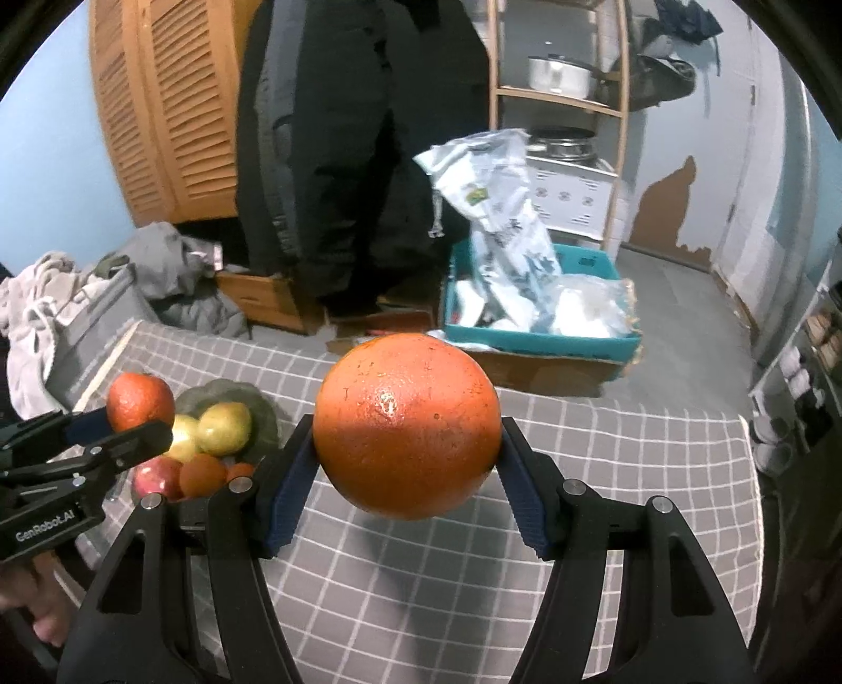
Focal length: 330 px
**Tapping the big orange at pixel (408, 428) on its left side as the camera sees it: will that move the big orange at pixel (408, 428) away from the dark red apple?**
yes

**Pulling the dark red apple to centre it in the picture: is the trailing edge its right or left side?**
left

